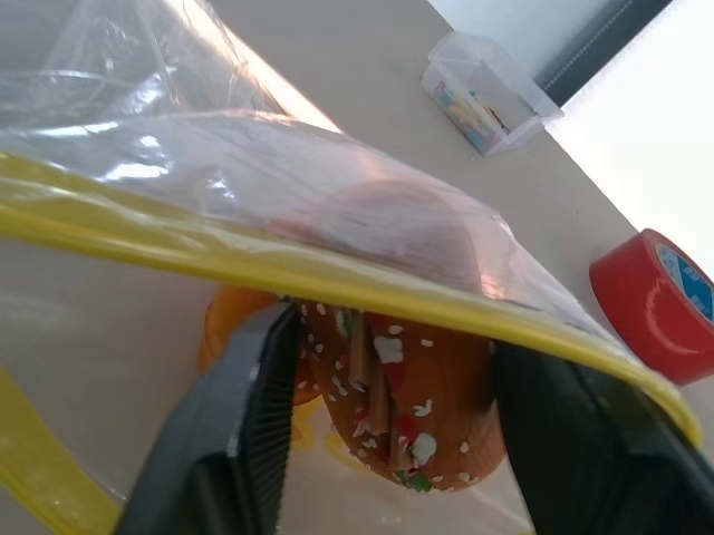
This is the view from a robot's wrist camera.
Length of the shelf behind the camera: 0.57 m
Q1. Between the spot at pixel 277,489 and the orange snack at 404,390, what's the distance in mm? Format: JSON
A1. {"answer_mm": 28}

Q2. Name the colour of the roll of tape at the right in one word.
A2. Red

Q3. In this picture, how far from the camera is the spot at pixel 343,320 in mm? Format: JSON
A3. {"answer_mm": 85}

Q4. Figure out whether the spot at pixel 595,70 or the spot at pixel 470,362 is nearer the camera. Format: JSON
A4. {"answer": "spot at pixel 470,362"}

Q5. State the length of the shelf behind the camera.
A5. The shelf behind the camera is 0.57 m long.

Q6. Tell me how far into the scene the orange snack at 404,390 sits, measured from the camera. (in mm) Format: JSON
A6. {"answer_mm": 79}

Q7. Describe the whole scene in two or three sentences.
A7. A dark two-fingered gripper reaches into a clear plastic bag with a yellow edge, around a bun-like item dotted with pale flecks. Another orange-brown item sits partly hidden behind it. A roll of tape and a small clear plastic box rest on the pale surface beyond the bag.

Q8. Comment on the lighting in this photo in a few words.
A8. Uneven, with bright glare on the plastic

